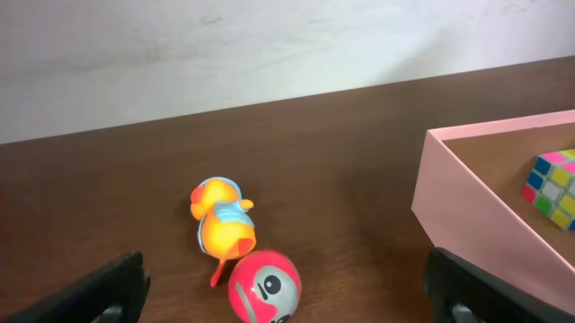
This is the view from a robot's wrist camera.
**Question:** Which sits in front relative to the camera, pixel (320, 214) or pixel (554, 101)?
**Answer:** Pixel (320, 214)

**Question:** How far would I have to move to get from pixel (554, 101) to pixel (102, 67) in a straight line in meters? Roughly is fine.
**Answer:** Roughly 0.81m

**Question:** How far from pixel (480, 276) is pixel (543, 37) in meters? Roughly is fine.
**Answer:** Roughly 0.83m

